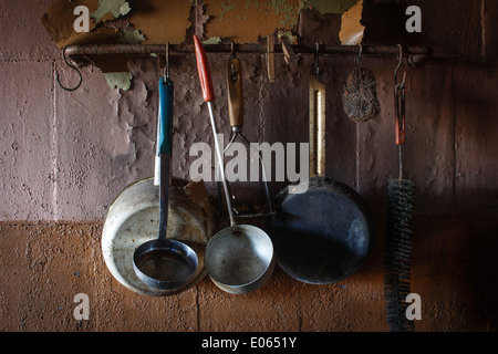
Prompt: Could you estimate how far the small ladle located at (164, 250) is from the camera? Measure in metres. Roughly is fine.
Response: 0.72 m.

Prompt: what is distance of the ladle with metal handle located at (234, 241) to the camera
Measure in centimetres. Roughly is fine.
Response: 75 cm.

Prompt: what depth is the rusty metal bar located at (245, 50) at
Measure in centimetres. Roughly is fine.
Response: 74 cm.

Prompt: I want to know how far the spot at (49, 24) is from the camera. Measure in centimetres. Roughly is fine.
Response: 79 cm.

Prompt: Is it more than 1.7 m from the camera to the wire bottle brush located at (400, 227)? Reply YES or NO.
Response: NO.

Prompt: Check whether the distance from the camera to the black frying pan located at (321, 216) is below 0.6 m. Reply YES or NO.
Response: NO.

